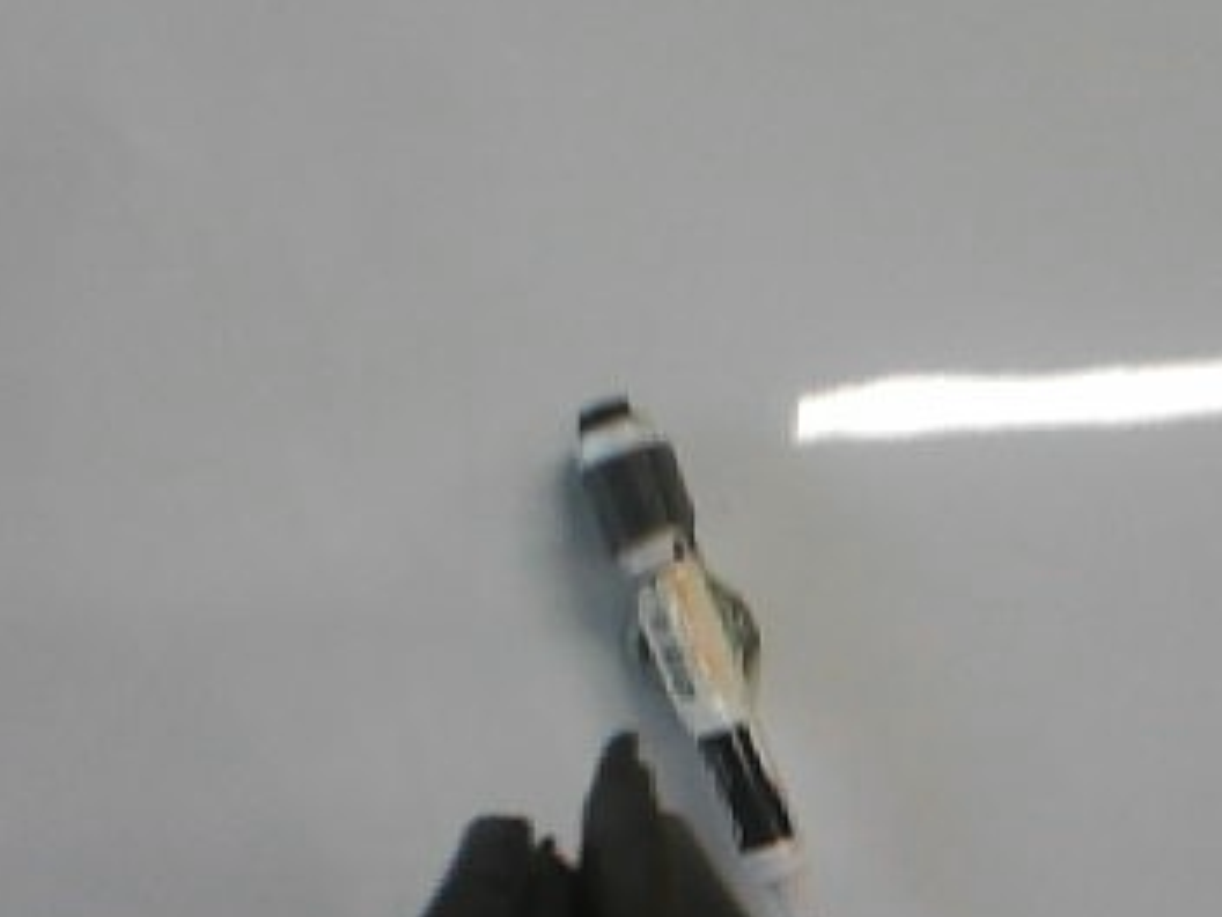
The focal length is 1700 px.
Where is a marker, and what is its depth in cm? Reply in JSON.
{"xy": [696, 626], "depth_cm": 37.8}
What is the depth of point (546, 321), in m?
0.401
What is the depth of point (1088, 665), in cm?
39.7
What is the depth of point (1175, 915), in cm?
39.7
